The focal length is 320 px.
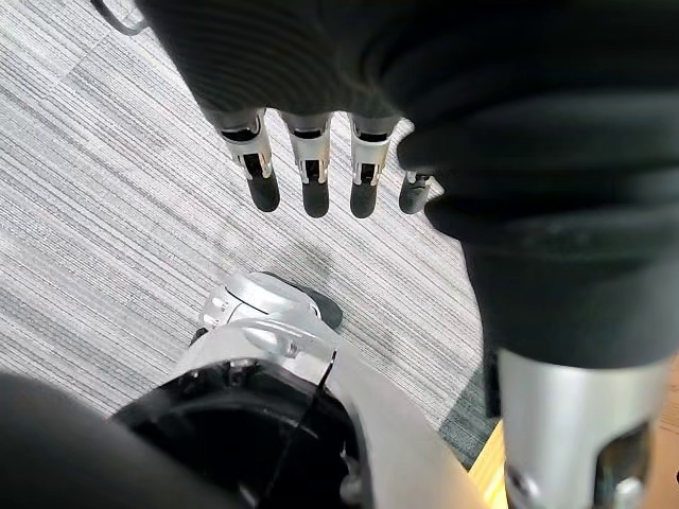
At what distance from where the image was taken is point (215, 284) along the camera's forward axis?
22.57 inches

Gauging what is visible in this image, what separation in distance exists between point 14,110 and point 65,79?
0.307ft

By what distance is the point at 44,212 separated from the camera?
514 millimetres

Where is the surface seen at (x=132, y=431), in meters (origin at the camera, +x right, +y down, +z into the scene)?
(-0.080, 0.061, 0.118)

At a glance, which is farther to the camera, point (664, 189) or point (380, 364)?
point (380, 364)

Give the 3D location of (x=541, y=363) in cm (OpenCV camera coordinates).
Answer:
(3.9, 2.0, 6.6)

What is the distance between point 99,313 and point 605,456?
0.659 metres

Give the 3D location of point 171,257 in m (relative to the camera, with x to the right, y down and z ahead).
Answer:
(-0.309, -0.013, 0.557)

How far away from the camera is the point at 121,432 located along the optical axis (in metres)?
0.075

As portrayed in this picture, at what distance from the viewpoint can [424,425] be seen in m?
0.147

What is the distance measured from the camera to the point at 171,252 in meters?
0.557

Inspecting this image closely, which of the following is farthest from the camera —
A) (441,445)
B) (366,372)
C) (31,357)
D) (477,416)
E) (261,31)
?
(477,416)

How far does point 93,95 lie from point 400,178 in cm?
55.8

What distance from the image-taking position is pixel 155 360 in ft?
1.798

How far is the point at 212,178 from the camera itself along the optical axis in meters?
0.576

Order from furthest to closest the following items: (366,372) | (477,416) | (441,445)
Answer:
(477,416)
(366,372)
(441,445)

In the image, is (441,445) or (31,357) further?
(31,357)

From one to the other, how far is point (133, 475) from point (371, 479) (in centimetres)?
6.5

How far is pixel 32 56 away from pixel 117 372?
0.539 m

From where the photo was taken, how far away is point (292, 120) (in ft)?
0.441

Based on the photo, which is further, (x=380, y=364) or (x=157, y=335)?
(x=380, y=364)

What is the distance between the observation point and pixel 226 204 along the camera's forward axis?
0.581m

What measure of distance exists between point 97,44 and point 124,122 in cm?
14.0
